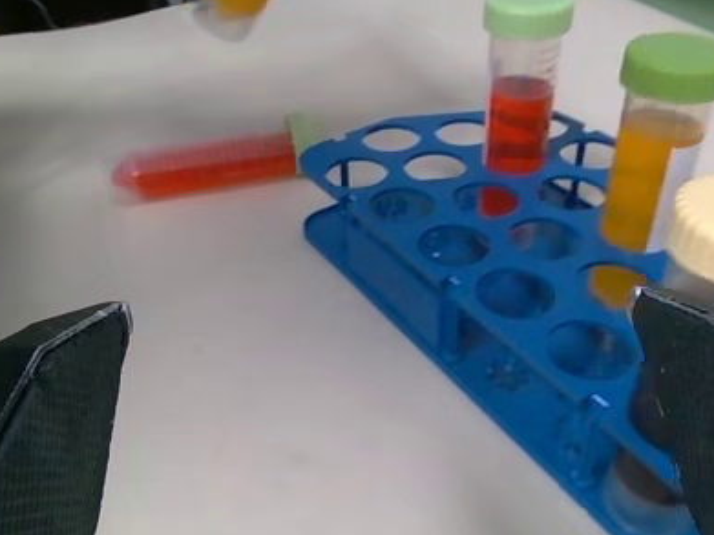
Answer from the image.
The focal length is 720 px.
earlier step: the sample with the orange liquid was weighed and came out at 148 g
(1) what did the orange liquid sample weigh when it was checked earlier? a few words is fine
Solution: it weighed 148 g
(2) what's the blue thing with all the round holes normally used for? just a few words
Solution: holding tubes upright
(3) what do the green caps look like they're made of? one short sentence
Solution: they look like they're made of plastic.
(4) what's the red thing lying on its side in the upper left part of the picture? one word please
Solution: tube
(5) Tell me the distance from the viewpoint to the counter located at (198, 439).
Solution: Somewhere near 0.265 m.
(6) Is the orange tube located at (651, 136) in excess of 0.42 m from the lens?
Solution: no
